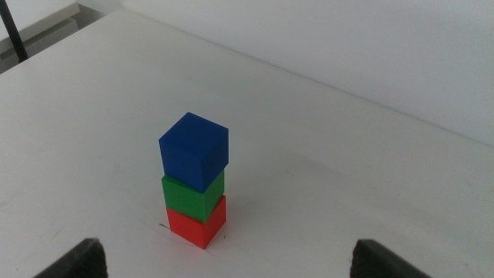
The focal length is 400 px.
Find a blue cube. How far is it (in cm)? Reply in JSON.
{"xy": [195, 152], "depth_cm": 37.5}
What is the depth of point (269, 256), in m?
0.474
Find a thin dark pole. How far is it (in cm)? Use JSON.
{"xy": [12, 29], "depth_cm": 75.6}
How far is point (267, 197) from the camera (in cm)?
53.0
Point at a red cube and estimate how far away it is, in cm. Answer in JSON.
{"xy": [196, 223], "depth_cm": 45.1}
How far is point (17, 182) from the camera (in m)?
0.557
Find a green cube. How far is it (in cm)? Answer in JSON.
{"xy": [192, 198], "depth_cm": 42.0}
